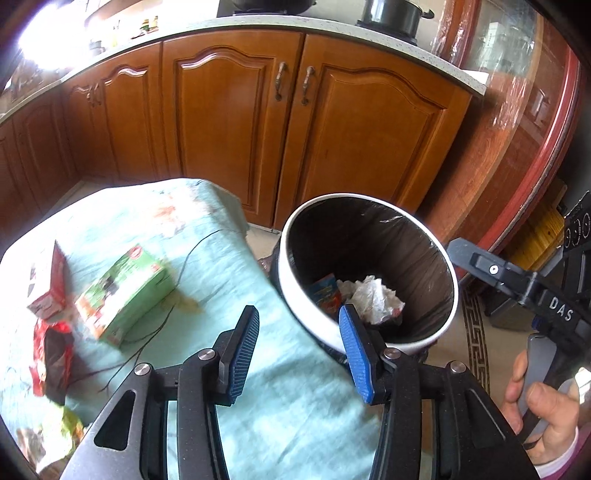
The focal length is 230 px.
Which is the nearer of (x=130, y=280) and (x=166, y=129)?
(x=130, y=280)

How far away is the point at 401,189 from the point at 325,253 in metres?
0.462

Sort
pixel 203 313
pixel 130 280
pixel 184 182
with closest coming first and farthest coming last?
pixel 130 280 → pixel 203 313 → pixel 184 182

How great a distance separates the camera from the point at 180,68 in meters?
0.474

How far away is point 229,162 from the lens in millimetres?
705

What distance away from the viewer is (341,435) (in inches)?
5.28

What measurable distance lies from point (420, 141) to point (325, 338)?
0.585 metres

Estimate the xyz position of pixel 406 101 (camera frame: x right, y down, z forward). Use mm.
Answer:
(266, -365, 447)

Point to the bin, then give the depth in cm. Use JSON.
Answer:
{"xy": [296, 292], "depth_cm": 19.3}

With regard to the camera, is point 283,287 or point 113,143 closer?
point 283,287

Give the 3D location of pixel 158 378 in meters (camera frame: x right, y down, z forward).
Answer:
(-0.051, 0.047, 0.063)

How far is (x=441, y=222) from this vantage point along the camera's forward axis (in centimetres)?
67.5

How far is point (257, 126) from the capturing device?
59.4cm

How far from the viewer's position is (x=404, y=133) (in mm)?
512

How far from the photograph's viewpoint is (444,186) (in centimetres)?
66.7

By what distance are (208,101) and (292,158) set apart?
12.59 inches

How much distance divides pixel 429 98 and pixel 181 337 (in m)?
0.666

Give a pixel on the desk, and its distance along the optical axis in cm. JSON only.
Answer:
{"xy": [296, 399], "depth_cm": 15.2}

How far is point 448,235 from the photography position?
24.73 inches
